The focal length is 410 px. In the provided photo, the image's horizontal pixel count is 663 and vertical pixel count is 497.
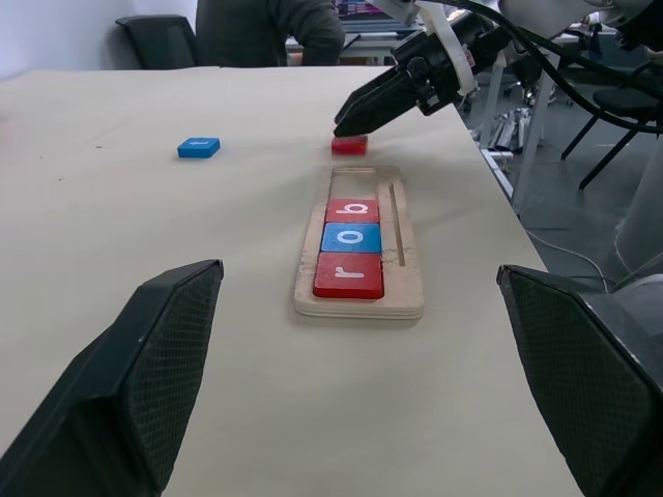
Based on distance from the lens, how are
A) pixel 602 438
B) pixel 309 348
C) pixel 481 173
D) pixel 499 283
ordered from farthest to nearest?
pixel 481 173 → pixel 309 348 → pixel 499 283 → pixel 602 438

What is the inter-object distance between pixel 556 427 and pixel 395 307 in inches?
4.06

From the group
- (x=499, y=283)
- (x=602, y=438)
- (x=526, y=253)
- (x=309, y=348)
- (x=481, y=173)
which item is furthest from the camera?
(x=481, y=173)

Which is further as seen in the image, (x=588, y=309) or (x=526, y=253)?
(x=526, y=253)

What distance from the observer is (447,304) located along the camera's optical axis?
18.8 cm

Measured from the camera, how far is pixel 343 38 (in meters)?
0.981

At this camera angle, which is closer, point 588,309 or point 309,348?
point 588,309

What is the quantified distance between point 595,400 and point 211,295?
76 millimetres

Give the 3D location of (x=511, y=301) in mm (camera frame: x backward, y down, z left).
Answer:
(-97, 12, -43)

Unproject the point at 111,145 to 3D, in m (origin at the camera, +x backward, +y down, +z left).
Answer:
(-0.400, -0.106, 0.219)

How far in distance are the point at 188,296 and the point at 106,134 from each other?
0.436 m

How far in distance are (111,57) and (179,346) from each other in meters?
1.306

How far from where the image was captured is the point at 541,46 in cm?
27.3

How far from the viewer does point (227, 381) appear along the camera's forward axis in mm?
140

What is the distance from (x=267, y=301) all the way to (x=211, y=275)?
103 millimetres

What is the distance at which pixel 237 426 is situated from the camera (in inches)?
4.72

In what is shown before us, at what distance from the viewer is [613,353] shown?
6.1 centimetres

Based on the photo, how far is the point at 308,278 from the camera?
0.195 metres

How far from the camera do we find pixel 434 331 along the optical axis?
17.4cm

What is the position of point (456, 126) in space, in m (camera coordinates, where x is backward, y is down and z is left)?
(-0.396, -0.123, -0.123)

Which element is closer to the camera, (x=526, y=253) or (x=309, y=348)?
(x=309, y=348)

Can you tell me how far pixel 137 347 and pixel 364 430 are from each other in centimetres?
9.2

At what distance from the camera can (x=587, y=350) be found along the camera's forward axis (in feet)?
0.218
